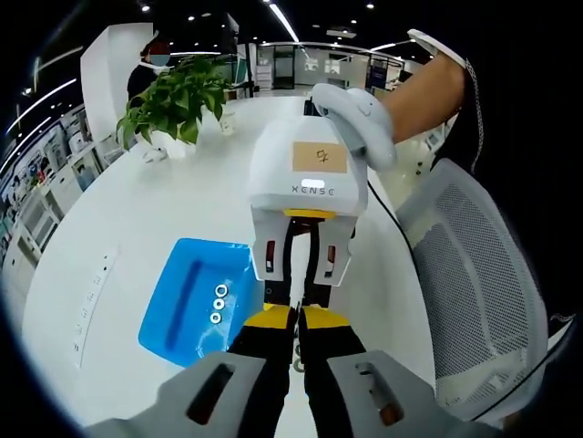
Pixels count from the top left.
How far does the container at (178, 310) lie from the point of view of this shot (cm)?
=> Approx. 21.3 cm
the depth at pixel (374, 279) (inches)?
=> Approx. 10.4 in
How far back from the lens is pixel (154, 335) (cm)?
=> Approx. 15.8 cm
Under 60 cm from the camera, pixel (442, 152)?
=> Yes
